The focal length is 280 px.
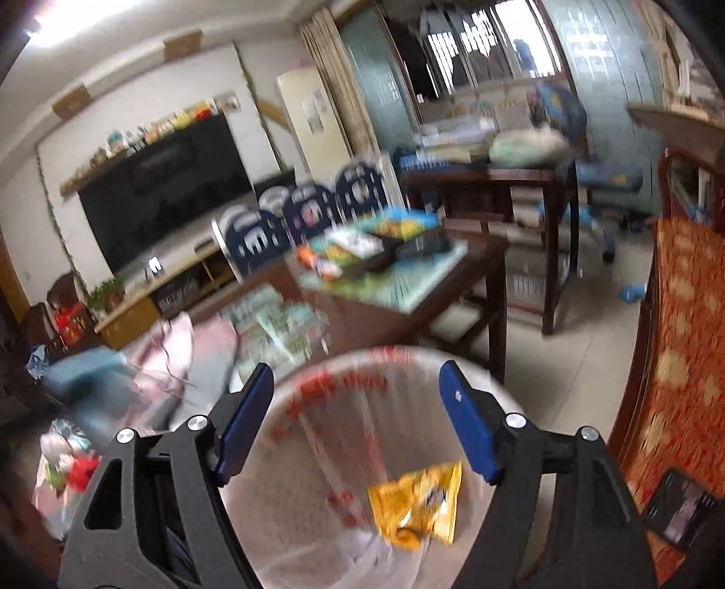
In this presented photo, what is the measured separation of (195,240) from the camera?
2.323 m

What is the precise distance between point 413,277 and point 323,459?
306 mm

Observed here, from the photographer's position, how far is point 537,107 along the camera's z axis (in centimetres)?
95.8

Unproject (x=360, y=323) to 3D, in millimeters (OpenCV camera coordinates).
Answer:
(3, 41, 391)

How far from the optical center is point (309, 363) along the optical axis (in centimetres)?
35.0

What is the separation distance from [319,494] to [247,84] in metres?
3.275

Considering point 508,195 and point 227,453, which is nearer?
point 227,453

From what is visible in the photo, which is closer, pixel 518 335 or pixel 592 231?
pixel 518 335

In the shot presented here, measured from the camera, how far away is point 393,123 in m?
2.398

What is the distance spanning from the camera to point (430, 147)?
761mm

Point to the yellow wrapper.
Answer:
(417, 508)

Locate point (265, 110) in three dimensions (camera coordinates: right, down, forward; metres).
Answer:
(-0.983, -1.924, 2.352)

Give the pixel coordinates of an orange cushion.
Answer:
(680, 345)

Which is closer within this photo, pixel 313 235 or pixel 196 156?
pixel 313 235

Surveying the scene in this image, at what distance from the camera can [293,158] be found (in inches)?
106.17

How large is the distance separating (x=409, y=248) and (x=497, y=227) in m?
0.410

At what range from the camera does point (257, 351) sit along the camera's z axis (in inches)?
16.18

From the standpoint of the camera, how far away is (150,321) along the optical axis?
6.150 feet

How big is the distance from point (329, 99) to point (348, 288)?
2527mm
